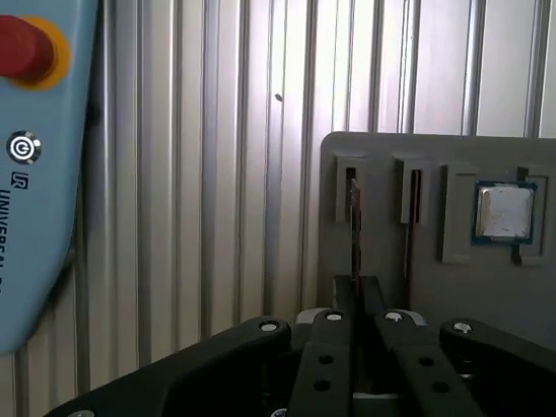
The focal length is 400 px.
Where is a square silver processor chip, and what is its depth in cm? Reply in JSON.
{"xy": [503, 209], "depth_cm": 23.1}
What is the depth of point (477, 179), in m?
0.236
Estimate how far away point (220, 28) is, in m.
0.237
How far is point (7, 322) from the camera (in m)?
0.220
